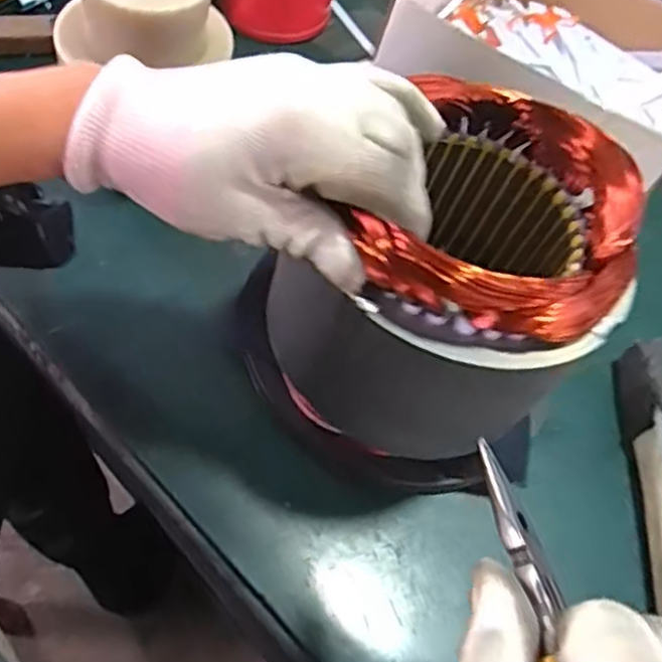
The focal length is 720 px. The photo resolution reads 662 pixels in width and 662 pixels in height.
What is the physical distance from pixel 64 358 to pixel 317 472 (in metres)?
0.17

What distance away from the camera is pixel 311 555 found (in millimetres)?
404

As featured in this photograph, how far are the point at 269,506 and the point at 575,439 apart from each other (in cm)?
19.2

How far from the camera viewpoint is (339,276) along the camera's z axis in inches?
11.92

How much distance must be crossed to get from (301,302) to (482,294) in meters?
0.13

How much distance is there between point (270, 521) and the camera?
0.41m

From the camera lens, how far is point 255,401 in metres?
0.44

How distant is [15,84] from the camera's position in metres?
0.28

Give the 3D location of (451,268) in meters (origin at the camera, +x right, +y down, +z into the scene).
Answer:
(0.047, -0.027, 0.303)

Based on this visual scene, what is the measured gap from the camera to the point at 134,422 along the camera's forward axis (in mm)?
428

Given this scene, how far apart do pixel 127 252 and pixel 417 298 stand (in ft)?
0.77

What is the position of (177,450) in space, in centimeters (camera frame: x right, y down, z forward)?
(-9.3, 6.8, 42.4)

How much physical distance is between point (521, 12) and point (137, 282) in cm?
45.1

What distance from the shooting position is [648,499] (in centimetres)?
45.0

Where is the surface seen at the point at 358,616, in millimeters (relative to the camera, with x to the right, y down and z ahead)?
(10, 143, 393)

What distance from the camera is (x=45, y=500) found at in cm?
77.3

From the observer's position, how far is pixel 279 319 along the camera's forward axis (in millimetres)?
417
